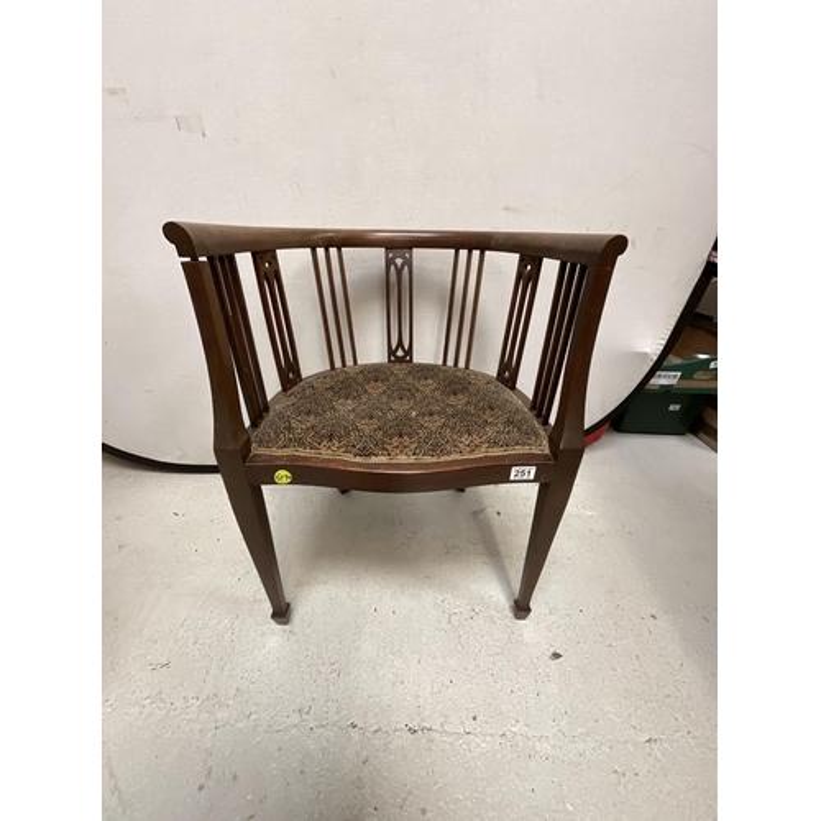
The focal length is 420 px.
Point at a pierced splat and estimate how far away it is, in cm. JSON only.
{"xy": [278, 317], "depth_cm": 77.6}
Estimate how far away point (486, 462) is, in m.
0.616
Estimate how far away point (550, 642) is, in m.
0.778
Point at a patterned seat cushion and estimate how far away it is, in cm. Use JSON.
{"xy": [399, 416], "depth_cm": 68.9}
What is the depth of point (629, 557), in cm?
94.2
